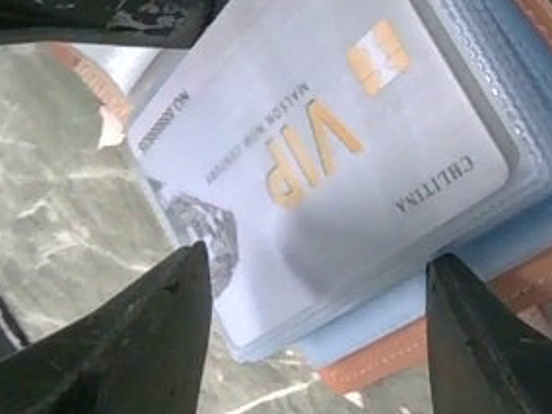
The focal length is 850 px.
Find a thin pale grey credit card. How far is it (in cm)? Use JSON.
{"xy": [310, 135], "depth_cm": 14.8}
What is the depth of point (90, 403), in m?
0.081
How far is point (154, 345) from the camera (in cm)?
10.4
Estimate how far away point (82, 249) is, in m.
0.247
